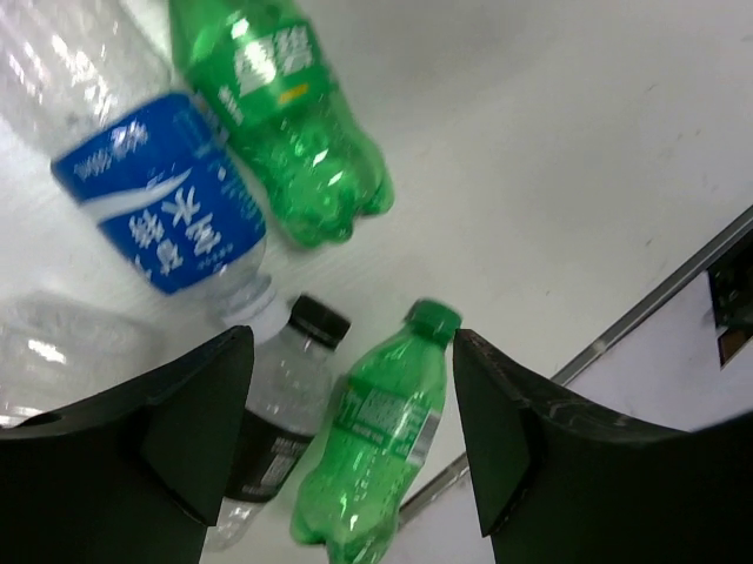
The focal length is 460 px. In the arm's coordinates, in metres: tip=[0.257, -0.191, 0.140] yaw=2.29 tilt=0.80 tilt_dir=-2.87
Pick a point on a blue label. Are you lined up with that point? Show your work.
Blue label: at (155, 181)
Spot straight below the gripper: (283, 289)
Error right in the picture ≈ -0.056 m
Error up in the picture ≈ 0.052 m
Picture right, in the arm's axes = (cos(yaw), sin(yaw)) = (cos(2.29), sin(2.29)) = (-0.659, 0.752)
Picture up, in the arm's axes = (-sin(yaw), cos(yaw)) = (-0.752, -0.659)
Move = error right · picture right + error up · picture up = -0.056 · (-0.659, 0.752) + 0.052 · (-0.752, -0.659) = (-0.002, -0.076) m
Target = tip + move = (0.257, -0.191) + (-0.002, -0.076) = (0.255, -0.267) m
Length of the move = √((-0.002)² + (-0.076)²) = 0.076 m
Lined up (within 0.02 m)? 0.076 ≥ 0.02, so no
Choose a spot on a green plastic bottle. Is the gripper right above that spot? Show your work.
Green plastic bottle: at (388, 416)
Spot straight below the gripper: (283, 289)
Error right in the picture ≈ 0.052 m
Error up in the picture ≈ -0.072 m
Picture right, in the arm's axes = (cos(yaw), sin(yaw)) = (cos(2.29), sin(2.29)) = (-0.659, 0.752)
Picture up, in the arm's axes = (-sin(yaw), cos(yaw)) = (-0.752, -0.659)
Move = error right · picture right + error up · picture up = 0.052 · (-0.659, 0.752) + (-0.072) · (-0.752, -0.659) = (0.020, 0.087) m
Target = tip + move = (0.257, -0.191) + (0.020, 0.087) = (0.277, -0.104) m
Length of the move = √(0.020² + 0.087²) = 0.089 m
Lined up (within 0.02 m)? 0.089 ≥ 0.02, so no
